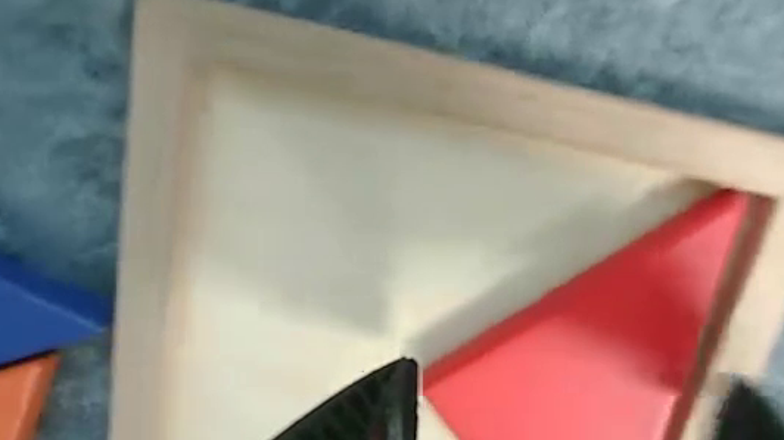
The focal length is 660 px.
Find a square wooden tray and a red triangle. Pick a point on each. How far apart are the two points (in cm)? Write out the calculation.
Square wooden tray: pixel (462, 84), depth ≈ 11.0 cm
Red triangle: pixel (602, 373), depth ≈ 12.6 cm
Difference in the image plane ≈ 5.7 cm
Depth difference = 12.6 - 11.0 = 1.6 cm
Straight-line distance = √(difference in the image plane² + depth difference²) = √(5.7² + 1.6²) = 5.9 cm
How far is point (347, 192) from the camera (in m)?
0.123
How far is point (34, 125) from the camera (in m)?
0.125
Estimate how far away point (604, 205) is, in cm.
12.1
